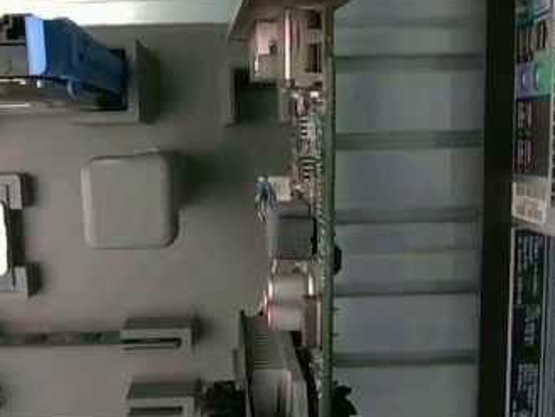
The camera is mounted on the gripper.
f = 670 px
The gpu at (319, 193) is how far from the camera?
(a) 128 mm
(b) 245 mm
a
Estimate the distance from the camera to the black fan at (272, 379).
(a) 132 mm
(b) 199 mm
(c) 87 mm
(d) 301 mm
a
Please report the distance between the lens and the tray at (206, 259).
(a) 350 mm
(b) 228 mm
a
